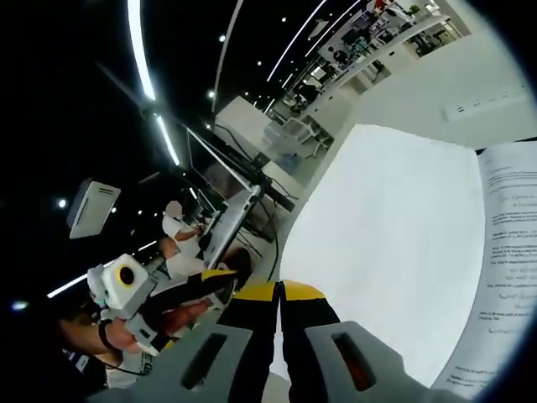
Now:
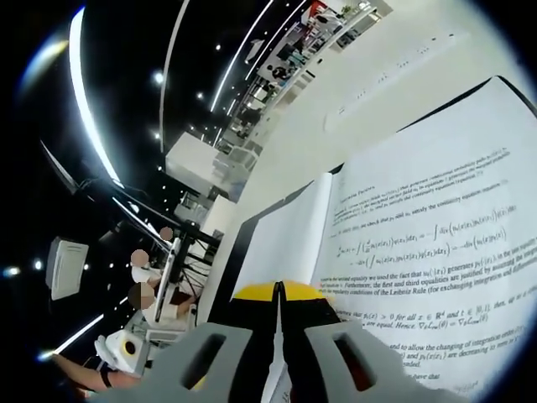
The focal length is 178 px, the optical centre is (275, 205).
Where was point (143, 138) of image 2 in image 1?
[197, 95]
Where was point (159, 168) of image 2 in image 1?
[208, 126]
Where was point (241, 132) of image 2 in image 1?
[294, 106]
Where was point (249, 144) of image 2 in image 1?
[306, 119]
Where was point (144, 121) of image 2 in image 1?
[200, 78]
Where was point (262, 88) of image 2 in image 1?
[320, 68]
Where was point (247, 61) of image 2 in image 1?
[310, 39]
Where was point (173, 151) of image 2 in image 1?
[224, 112]
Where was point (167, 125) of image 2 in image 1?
[222, 86]
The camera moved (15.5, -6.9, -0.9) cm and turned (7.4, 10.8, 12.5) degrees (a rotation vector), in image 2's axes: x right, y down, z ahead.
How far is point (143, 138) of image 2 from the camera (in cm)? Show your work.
In image 1: (197, 95)
Lens distortion: too large to triangulate
Estimated depth ≈ 285.9 cm
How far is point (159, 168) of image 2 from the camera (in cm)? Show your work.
In image 1: (208, 126)
Lens distortion: too large to triangulate
Estimated depth ≈ 412.1 cm
